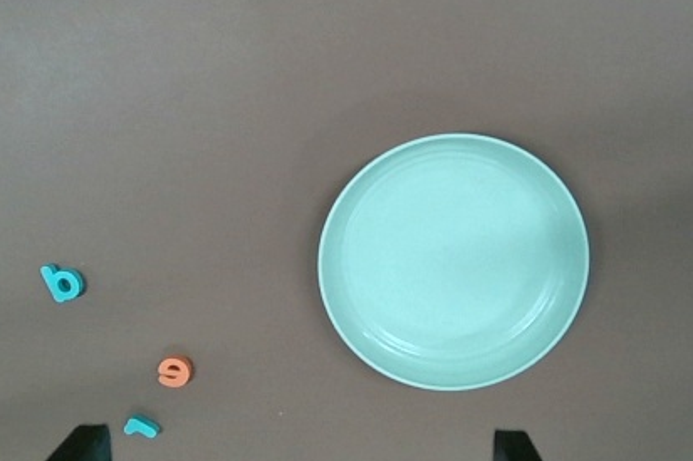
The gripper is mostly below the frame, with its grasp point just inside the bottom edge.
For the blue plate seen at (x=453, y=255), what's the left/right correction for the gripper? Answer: Right 92 millimetres.
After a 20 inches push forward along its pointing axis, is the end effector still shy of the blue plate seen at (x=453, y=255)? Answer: No.
